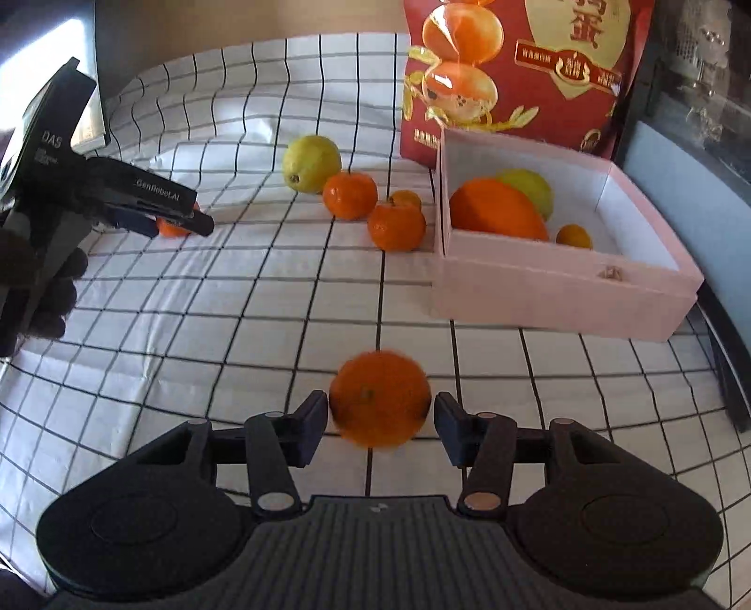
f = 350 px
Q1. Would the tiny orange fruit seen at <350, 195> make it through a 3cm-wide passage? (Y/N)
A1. N

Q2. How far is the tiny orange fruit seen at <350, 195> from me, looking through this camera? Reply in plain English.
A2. The tiny orange fruit seen at <350, 195> sits about 28.0cm away.

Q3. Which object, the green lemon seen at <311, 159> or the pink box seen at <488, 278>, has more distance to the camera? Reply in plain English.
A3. The green lemon lies farther out.

